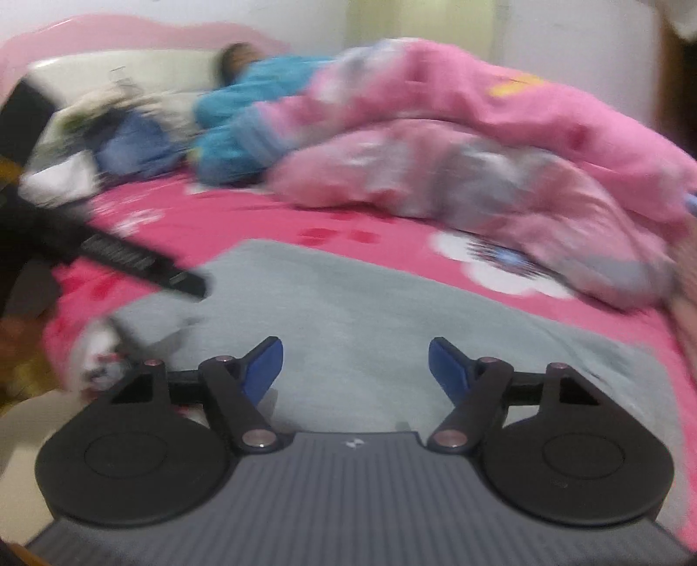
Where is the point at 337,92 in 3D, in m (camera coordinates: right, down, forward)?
(-0.029, -0.316, 0.517)

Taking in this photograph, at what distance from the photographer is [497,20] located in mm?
1567

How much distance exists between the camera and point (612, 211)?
1.227ft

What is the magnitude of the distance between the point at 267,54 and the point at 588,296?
178.7cm

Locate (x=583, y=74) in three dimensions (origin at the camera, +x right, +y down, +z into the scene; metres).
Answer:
(1.696, -1.450, 1.628)

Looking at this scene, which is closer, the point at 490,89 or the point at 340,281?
the point at 340,281

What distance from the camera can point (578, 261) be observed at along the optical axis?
0.392m

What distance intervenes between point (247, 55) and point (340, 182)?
3.368 feet

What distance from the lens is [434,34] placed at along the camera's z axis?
1775 mm

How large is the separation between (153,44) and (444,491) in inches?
57.79

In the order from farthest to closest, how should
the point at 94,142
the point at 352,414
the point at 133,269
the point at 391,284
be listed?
the point at 94,142 → the point at 391,284 → the point at 352,414 → the point at 133,269

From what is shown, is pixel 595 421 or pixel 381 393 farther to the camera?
pixel 381 393

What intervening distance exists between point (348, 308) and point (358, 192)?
0.327 meters

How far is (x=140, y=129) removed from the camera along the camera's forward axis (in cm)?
69.0

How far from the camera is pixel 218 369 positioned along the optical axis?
8.4 centimetres

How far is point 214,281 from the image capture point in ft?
0.995

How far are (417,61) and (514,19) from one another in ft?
7.345

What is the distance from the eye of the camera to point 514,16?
1684 mm

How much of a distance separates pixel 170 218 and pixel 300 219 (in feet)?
0.730

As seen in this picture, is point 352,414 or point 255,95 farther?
point 255,95

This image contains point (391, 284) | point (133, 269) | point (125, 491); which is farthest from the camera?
point (391, 284)

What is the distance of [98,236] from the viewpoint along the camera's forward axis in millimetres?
122

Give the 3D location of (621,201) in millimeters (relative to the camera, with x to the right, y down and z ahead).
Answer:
(460, -120, 413)
